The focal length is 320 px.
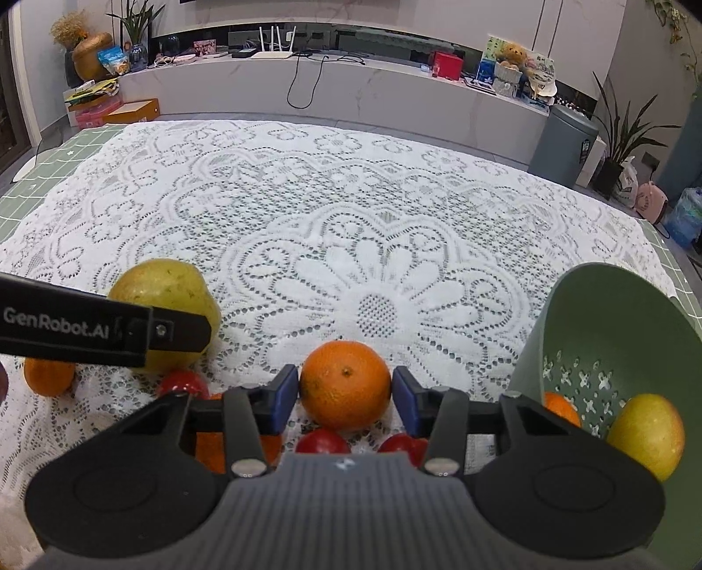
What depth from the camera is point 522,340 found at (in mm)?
219

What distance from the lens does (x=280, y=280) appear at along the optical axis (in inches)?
9.25

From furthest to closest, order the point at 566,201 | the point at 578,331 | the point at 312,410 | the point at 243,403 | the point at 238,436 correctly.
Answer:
the point at 566,201 > the point at 578,331 > the point at 312,410 > the point at 243,403 > the point at 238,436

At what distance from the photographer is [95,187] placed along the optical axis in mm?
306

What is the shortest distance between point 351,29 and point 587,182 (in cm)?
154.8

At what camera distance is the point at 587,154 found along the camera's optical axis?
3.609 ft

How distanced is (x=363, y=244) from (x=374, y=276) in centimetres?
3.6

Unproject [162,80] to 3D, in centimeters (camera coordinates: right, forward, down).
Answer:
(-104.4, 135.8, -122.4)

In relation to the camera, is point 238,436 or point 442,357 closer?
point 238,436

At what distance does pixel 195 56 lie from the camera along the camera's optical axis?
52.53 inches

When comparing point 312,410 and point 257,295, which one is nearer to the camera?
point 312,410

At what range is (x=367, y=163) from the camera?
362 millimetres

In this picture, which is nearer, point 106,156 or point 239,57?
point 106,156

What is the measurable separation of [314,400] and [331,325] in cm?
7.0

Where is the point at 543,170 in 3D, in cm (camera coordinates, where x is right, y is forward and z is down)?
(94.2, 127.9, -59.2)

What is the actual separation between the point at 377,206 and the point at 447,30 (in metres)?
1.642

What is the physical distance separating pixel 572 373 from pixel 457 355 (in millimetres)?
98

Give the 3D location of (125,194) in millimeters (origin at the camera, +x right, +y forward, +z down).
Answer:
(-247, 296, -112)

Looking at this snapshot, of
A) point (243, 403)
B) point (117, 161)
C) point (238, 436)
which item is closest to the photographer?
point (238, 436)

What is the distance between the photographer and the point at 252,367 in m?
0.189

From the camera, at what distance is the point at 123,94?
140.9 centimetres

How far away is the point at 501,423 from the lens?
0.076m

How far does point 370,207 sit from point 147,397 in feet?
0.804
